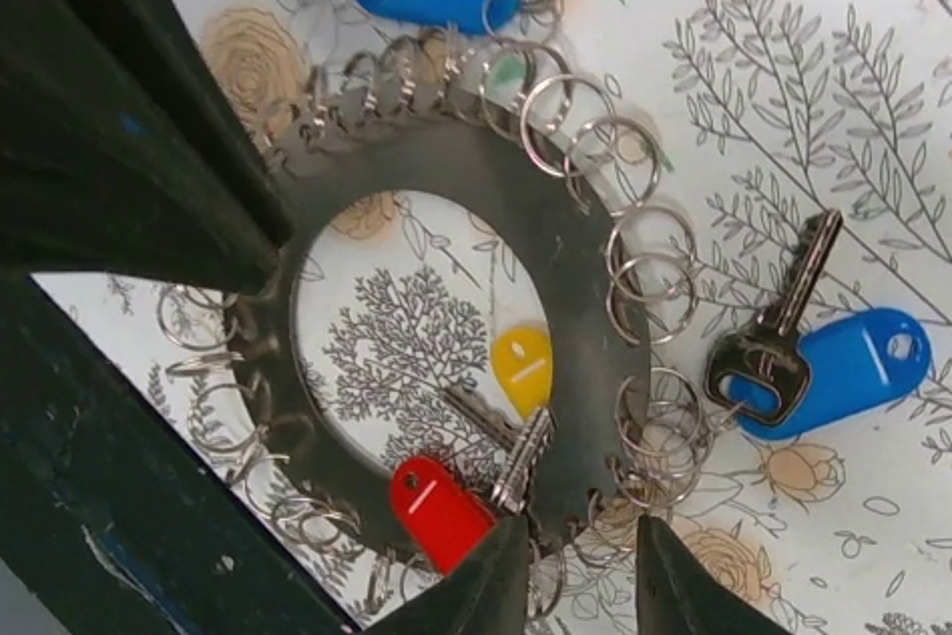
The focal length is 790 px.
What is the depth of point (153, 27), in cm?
11.5
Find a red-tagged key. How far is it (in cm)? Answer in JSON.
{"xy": [446, 519], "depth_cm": 23.0}
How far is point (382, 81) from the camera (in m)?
0.21
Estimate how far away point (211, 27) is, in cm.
21.8
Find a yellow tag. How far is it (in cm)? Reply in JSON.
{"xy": [521, 352], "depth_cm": 21.6}
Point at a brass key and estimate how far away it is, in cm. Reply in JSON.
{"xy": [758, 352], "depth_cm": 19.1}
